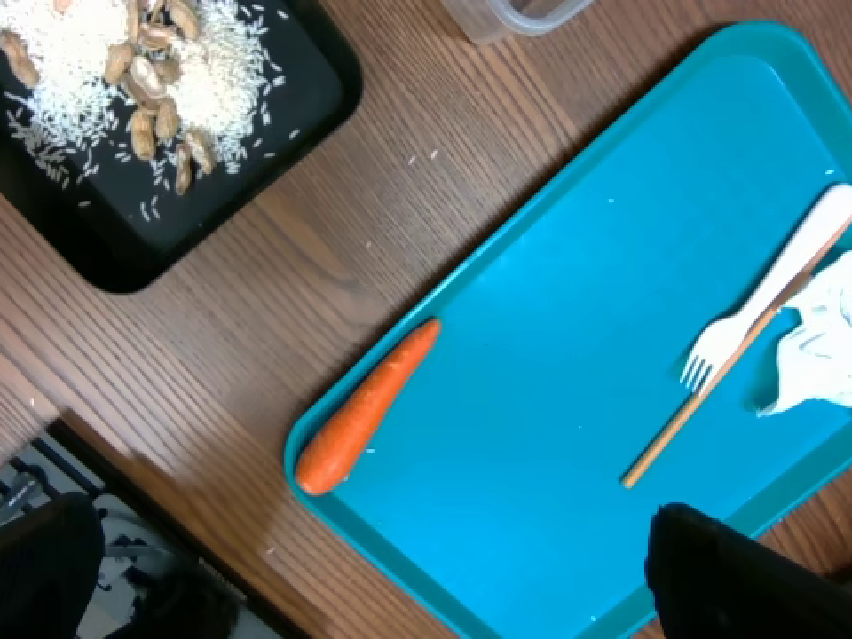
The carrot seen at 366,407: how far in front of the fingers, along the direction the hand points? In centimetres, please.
Roughly 22.7 centimetres

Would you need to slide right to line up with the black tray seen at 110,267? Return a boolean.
False

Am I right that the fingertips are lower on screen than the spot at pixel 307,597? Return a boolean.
False

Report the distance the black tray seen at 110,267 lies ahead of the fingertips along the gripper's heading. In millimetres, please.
Roughly 251 millimetres

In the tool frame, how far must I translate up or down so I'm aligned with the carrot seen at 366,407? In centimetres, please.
Down 13.3 centimetres

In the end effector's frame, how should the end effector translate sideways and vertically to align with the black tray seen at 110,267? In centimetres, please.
Left 15.9 centimetres, down 5.0 centimetres

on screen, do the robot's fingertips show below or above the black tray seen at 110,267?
Below

